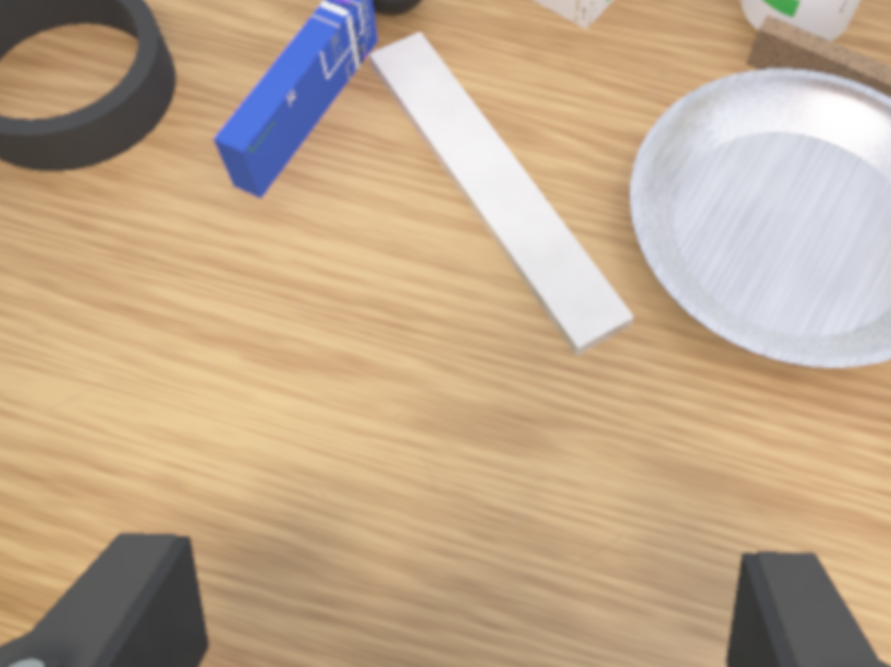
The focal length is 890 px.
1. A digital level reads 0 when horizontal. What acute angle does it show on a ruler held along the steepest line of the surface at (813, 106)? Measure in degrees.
about 40 deg
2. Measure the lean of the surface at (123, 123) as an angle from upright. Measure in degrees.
about 0 deg
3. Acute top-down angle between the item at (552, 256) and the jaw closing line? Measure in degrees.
about 56 deg
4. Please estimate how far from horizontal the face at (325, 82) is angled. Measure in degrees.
about 90 deg
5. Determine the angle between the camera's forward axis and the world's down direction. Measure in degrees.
about 27 deg
